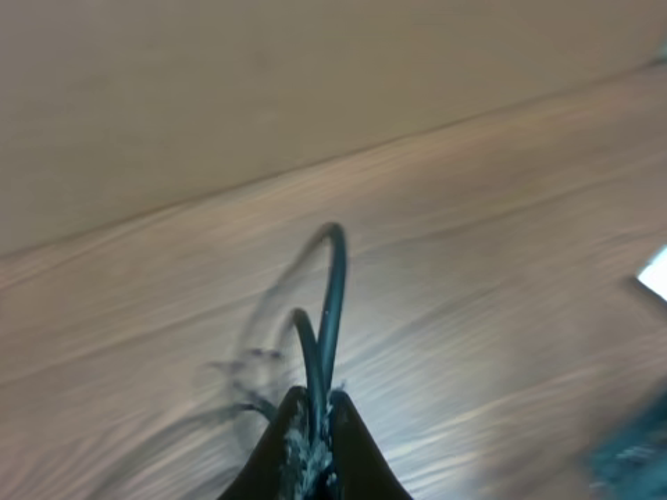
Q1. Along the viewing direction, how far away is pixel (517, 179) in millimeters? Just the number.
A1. 640

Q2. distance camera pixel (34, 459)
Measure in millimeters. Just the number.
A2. 439

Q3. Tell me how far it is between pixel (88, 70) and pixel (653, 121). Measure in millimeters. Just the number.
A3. 786

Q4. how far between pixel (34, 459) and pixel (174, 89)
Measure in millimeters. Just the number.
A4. 397

